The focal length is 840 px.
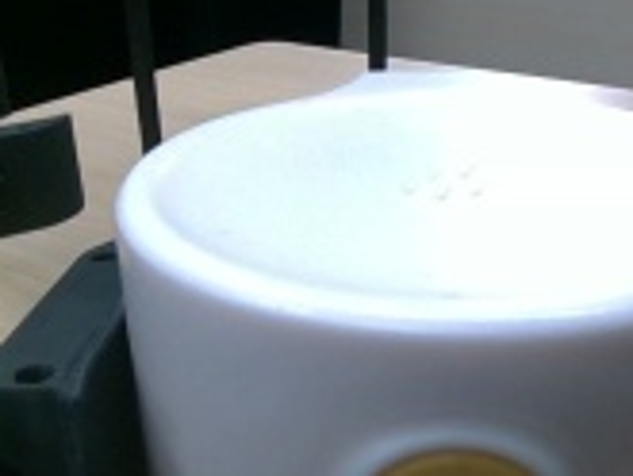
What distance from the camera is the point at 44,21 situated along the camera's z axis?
1531 millimetres

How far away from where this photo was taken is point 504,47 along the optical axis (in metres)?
1.772

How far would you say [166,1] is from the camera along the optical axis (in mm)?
1663

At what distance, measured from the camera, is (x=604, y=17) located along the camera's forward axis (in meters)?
1.624

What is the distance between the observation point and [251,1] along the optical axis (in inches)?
66.37

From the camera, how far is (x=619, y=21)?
5.272 feet

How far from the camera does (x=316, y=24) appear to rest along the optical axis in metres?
1.778

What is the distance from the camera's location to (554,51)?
1.711m
